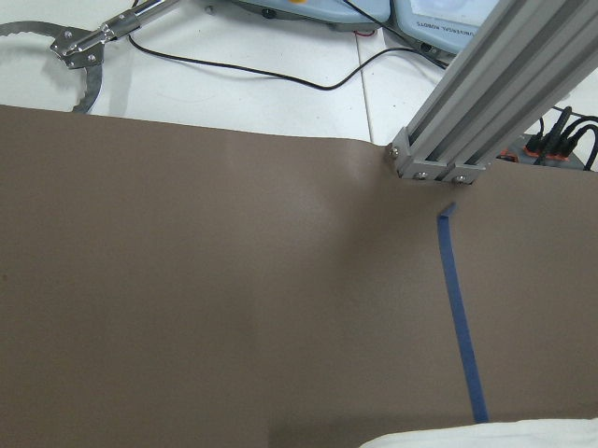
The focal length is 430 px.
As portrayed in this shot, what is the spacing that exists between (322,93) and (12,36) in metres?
0.319

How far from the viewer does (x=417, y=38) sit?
0.549 metres

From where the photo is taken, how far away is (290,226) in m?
0.291

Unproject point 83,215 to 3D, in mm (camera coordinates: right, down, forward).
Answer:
(-129, -7, 260)

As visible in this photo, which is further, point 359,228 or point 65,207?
point 359,228

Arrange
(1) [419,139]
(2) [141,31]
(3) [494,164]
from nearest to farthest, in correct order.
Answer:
1. (1) [419,139]
2. (3) [494,164]
3. (2) [141,31]

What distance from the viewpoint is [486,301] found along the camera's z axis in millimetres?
303

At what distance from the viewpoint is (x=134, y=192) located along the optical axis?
0.898 feet

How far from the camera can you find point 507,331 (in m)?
0.297

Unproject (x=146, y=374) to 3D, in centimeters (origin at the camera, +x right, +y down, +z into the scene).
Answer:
(-8.1, 7.9, 23.1)

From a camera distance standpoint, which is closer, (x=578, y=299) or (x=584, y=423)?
(x=584, y=423)

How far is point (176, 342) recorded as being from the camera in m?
0.242

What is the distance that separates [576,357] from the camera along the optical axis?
302 millimetres

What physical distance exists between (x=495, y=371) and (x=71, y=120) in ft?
1.055

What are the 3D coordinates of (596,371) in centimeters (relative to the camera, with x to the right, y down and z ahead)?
(20.7, 10.2, 30.1)

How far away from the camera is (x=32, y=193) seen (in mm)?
258

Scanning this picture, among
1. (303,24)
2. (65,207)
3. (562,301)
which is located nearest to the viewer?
(65,207)

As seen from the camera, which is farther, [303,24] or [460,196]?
[303,24]

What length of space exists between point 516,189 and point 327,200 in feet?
0.546

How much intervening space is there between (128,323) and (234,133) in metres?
0.149

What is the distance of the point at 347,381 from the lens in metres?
0.256

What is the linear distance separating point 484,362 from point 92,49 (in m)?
0.425

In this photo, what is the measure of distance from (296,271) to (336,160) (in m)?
0.095
